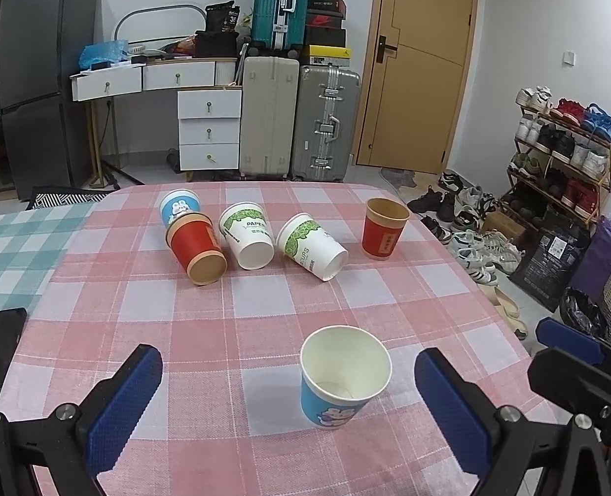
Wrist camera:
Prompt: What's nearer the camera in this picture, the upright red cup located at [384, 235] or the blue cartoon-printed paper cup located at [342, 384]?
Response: the blue cartoon-printed paper cup

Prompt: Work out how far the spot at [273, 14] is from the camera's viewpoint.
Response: 1.261 meters

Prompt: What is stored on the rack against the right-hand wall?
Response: Pairs of shoes

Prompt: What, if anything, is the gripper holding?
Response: The gripper is not holding anything.

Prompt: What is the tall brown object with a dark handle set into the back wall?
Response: It is a closed door.

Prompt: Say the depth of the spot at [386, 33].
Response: 1.807 meters

